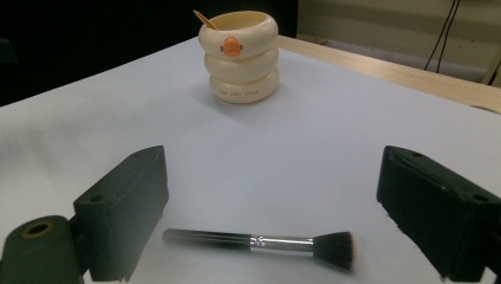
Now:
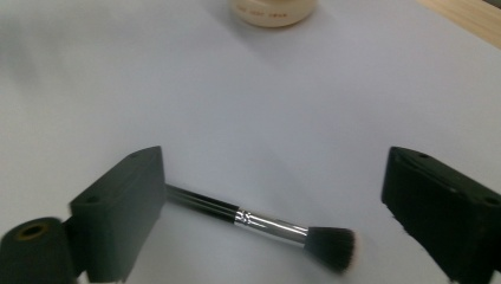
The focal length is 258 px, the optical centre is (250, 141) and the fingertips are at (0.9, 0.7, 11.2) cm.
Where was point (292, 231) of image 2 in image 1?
[301, 243]
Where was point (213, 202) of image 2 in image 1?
[227, 234]
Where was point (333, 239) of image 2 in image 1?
[337, 241]
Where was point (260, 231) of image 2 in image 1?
[272, 250]
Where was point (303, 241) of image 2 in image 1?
[311, 250]
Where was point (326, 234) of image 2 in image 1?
[330, 238]
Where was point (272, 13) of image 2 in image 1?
[247, 92]
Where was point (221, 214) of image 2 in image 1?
[236, 242]
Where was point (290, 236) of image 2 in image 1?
[299, 247]
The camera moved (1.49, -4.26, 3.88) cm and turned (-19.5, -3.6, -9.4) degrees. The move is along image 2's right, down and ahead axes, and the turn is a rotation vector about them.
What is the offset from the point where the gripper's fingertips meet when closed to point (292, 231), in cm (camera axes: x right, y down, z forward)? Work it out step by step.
In image 1: (301, 243)
Lens distortion: small
Without the rotation = (301, 243) rotated by (19.5, 3.6, 9.4) degrees = (304, 159)
Parallax in y = 159 − 231 = -72 px
Pixels from centre = 159 − 141 = 18 px
Depth = (focal length × move down − pixels from centre × move ahead) / parallax = (258 × (-4.26) − 18 × 3.88) / (-72) = (-1099.08 − 69.84) / (-72) = -1168.92 / (-72) = 16.2 cm
Right of the camera = (x − centre x) × depth / focal length = (292 − 250) × 16.2 / 258 = 2.6 cm
Down from the camera = (y − centre y) × depth / focal length = (231 − 141) × 16.2 / 258 = 5.7 cm
Offset = (right, down, depth) − fingertips = (2.6, 5.7, 16.2) − (0.9, 0.7, 11.2) = (1.7, 5.0, 5.0) cm
Would closing now pinch that exact spot? no
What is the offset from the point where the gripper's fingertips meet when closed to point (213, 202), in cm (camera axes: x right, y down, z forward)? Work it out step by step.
In image 1: (227, 234)
Lens distortion: small
Without the rotation = (227, 234) rotated by (19.5, 3.6, 9.4) degrees = (237, 139)
Parallax in y = 139 − 202 = -63 px
Pixels from centre = 139 − 141 = -2 px
Depth = (focal length × move down − pixels from centre × move ahead) / parallax = (258 × (-4.26) − (-2) × 3.88) / (-63) = (-1099.08 − (-7.76)) / (-63) = -1091.32 / (-63) = 17.3 cm
Right of the camera = (x − centre x) × depth / focal length = (213 − 250) × 17.3 / 258 = -2.5 cm
Down from the camera = (y − centre y) × depth / focal length = (202 − 141) × 17.3 / 258 = 4.1 cm
Offset = (right, down, depth) − fingertips = (-2.5, 4.1, 17.3) − (0.9, 0.7, 11.2) = (-3.4, 3.4, 6.1) cm
Would closing now pinch that exact spot? no
